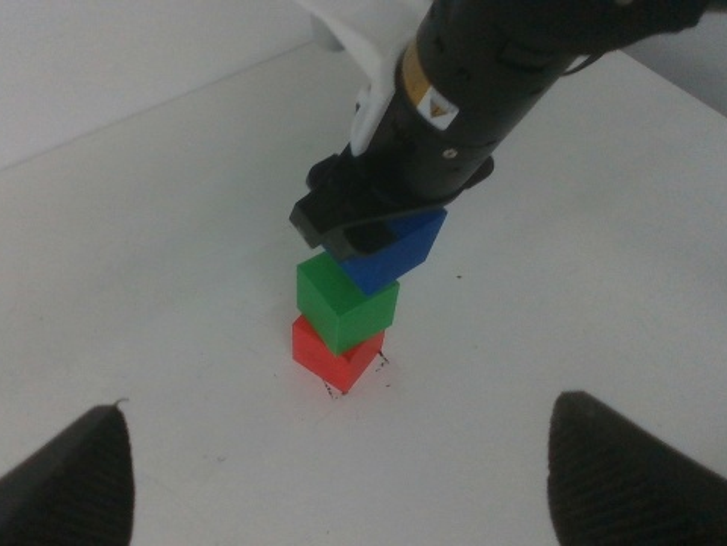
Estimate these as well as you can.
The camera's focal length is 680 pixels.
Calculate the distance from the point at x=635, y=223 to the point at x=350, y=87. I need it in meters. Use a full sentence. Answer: The Euclidean distance from the point at x=635, y=223 to the point at x=350, y=87 measures 0.320m.
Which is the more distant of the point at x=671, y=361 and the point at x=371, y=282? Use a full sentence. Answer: Between the point at x=671, y=361 and the point at x=371, y=282, the one lying at greater depth is the point at x=671, y=361.
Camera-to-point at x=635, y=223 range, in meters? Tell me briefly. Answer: The camera is separated from the point at x=635, y=223 by 0.646m.
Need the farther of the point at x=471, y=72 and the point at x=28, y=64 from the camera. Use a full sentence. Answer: Comparing the point at x=471, y=72 with the point at x=28, y=64, the object at greater depth is the point at x=28, y=64.
